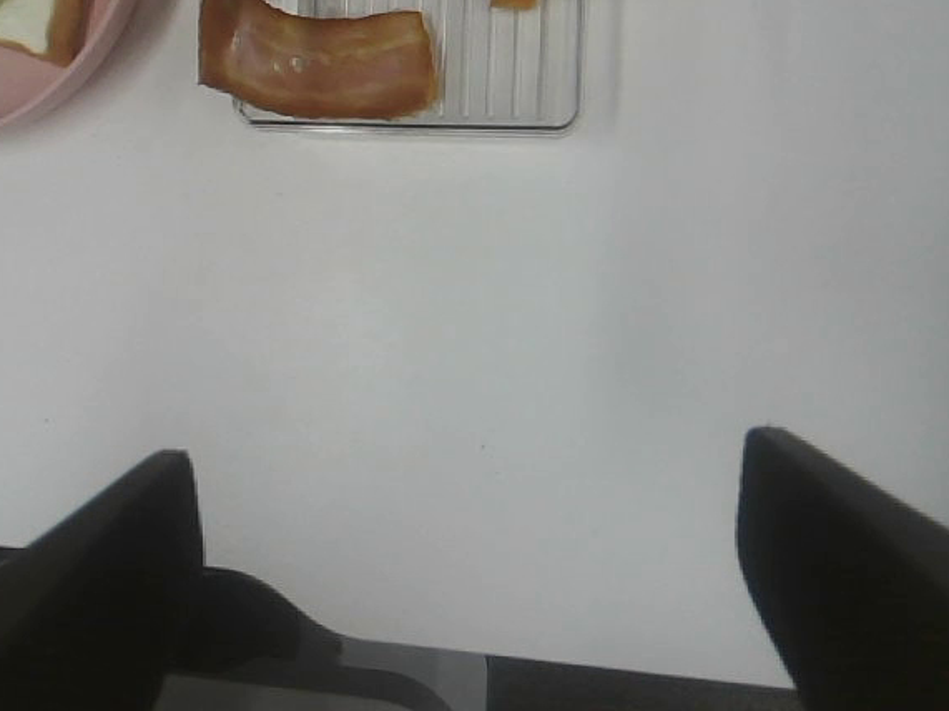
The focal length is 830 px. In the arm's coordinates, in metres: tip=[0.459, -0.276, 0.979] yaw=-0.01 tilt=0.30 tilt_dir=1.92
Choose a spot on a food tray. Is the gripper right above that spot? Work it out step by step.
Food tray: pixel (509, 63)
Where the gripper would land: (502, 308)
Gap right in the picture ≈ 0.001 m
Gap up in the picture ≈ 0.105 m
Picture right, in the arm's axes = (cos(yaw), sin(yaw)) = (cos(-0.01), sin(-0.01)) = (1.000, -0.010)
Picture up, in the arm's axes = (-sin(yaw), cos(yaw)) = (0.010, 1.000)
Move = gap right × picture right + gap up × picture up = 0.001 × (1.000, -0.010) + 0.105 × (0.010, 1.000) = (0.002, 0.105) m
New position = tip + move = (0.459, -0.276) + (0.002, 0.105) = (0.461, -0.171) m
Distance to move = √(0.002² + 0.105²) = 0.105 m
Lined up (within 0.02 m)? 0.105 ≥ 0.02, so no
